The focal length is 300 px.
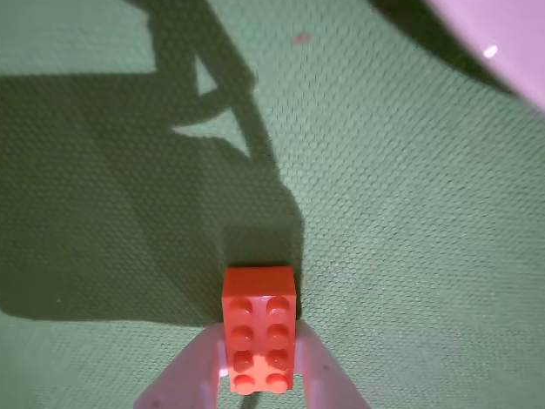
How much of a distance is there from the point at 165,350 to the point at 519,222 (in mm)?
94

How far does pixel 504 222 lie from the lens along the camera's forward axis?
7.3cm

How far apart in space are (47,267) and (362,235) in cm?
7.4

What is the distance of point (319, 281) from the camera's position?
75 millimetres

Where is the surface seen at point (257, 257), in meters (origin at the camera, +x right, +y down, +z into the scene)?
(-0.004, 0.013, 0.071)

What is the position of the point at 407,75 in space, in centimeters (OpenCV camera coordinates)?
(2.4, -2.3, 5.9)

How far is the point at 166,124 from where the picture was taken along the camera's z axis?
0.189 feet

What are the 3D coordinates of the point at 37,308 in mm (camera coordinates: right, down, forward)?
(-60, 26, 71)

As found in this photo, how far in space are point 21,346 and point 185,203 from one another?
0.214 ft

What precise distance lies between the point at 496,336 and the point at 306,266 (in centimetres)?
6.1

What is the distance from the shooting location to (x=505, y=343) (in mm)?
90

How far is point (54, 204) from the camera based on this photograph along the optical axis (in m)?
0.061

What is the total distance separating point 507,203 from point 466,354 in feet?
0.158

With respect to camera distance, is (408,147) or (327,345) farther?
(327,345)

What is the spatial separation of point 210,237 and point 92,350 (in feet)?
0.163

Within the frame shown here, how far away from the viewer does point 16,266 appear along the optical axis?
0.066 metres

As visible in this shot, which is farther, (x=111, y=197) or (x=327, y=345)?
(x=327, y=345)

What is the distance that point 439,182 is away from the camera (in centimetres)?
6.8

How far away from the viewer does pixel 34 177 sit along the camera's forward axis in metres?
0.059

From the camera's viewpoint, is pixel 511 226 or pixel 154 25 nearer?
pixel 154 25

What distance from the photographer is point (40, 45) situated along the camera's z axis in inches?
1.99
